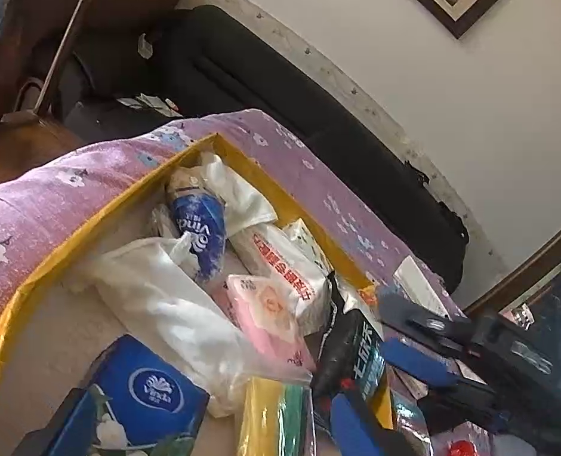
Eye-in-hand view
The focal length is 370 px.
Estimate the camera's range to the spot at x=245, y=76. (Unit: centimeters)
149.9 cm
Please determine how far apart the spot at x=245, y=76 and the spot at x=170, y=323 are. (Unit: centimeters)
151.4 cm
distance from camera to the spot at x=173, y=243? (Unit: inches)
7.8 in
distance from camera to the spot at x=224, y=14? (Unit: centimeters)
149.0 cm
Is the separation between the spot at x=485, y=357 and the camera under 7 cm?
no
